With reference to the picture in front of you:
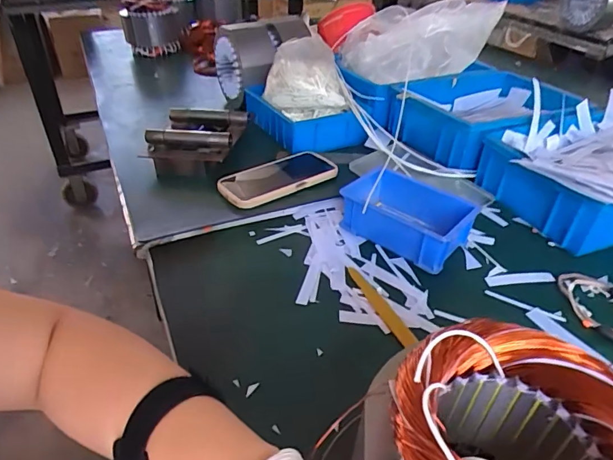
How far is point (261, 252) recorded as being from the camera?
0.554 metres

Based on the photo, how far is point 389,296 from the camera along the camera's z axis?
1.607ft

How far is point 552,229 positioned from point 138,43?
1105mm

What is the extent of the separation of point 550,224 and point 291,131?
394 mm

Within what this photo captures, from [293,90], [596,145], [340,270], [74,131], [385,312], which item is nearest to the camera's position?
[385,312]

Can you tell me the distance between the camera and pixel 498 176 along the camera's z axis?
0.641 metres

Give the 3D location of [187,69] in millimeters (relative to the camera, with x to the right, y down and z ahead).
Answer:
(-306, -413, 1157)

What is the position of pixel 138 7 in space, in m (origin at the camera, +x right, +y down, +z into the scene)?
(-0.440, -0.581, 1.171)

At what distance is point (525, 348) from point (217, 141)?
0.535 m

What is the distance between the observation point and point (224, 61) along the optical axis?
90.1 centimetres

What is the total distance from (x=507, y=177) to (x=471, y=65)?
330mm

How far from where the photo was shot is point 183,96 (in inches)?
41.01

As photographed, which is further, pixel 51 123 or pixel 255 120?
pixel 51 123

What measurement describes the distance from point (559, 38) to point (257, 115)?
3.186ft

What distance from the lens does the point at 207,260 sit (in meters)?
0.550

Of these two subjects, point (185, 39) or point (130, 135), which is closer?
point (130, 135)

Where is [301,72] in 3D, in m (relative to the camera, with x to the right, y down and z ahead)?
(-0.009, -0.264, 0.757)

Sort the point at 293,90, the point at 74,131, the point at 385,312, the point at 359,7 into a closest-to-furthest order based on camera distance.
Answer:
the point at 385,312 → the point at 293,90 → the point at 359,7 → the point at 74,131

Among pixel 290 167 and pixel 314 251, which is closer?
pixel 314 251

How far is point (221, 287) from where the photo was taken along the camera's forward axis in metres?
0.521

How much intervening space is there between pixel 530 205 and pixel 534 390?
0.396m

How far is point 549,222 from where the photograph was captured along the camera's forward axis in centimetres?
57.6

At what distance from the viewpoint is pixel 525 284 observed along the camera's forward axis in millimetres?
516
